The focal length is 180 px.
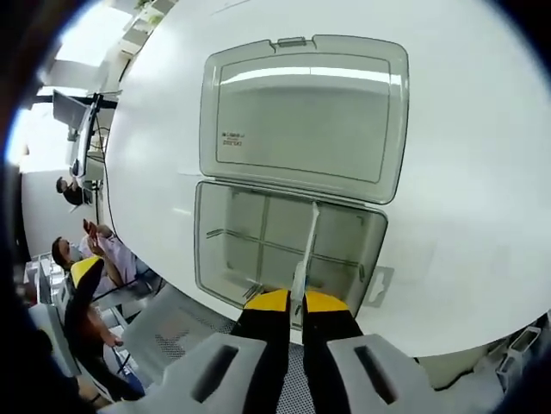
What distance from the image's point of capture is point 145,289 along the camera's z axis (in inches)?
36.34

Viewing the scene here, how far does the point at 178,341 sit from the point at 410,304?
12.74 inches

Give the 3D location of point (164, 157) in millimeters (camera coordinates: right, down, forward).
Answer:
(-205, -84, 235)

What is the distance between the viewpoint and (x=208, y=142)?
5.78 inches

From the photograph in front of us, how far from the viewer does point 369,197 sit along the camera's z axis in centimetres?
11.7

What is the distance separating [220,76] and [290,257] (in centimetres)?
18.8

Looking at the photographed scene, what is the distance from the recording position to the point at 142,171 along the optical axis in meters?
0.262

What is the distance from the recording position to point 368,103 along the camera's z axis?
3.89 inches

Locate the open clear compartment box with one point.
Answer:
(284, 250)

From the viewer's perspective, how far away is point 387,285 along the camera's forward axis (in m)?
0.117

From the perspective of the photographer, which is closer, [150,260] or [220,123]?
[220,123]

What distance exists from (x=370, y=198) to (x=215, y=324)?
275 millimetres

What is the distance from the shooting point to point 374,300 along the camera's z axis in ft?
0.393

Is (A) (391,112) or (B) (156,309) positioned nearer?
(A) (391,112)

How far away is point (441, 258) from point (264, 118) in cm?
21.5

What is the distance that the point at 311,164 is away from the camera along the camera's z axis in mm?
130

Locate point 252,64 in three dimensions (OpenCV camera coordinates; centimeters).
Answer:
(-3.0, -11.6, 10.8)

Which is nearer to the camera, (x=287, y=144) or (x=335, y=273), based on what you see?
(x=287, y=144)
